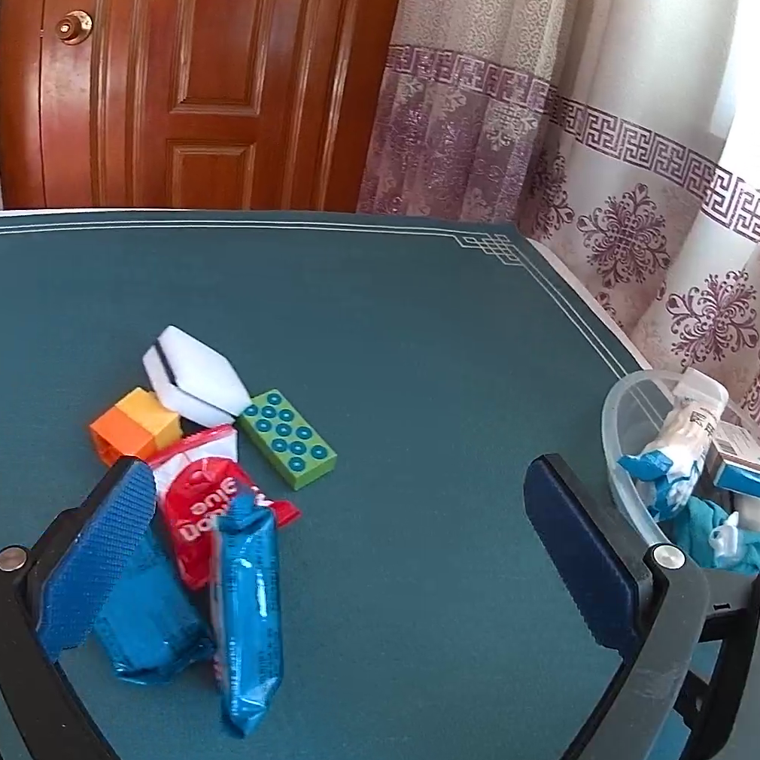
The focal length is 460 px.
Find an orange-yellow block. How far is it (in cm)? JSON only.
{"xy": [135, 426], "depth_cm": 21.8}
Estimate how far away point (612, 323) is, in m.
0.45
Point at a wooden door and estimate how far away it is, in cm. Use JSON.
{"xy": [205, 1], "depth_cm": 70.5}
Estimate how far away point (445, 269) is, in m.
0.47
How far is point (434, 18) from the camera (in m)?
0.53
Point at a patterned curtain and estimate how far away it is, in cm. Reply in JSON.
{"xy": [679, 219], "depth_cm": 44.4}
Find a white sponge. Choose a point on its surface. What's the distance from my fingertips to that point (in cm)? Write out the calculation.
Where the fingertips would meet: at (342, 446), depth ≈ 13.1 cm
White sponge: at (193, 375), depth ≈ 23.4 cm
Forward = object depth − fingertip depth = 23.4 − 13.1 = 10.3 cm
Right of the fingertips ≈ -7.8 cm
Down from the fingertips ≈ -0.9 cm
Straight-line distance = √(forward² + right² + down²) = √(10.3² + (-7.8)² + (-0.9)²) = 13.0 cm
